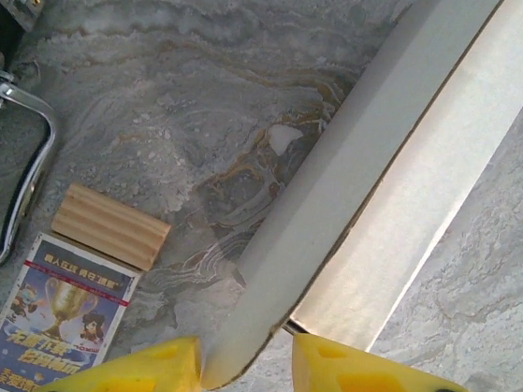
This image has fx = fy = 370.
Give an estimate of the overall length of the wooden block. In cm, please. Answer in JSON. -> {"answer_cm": 6.0}
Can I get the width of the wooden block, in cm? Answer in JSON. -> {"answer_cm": 2.9}
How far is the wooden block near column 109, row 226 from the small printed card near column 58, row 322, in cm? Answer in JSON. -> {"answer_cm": 5.8}
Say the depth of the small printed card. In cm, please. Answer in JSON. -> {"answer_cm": 19.8}
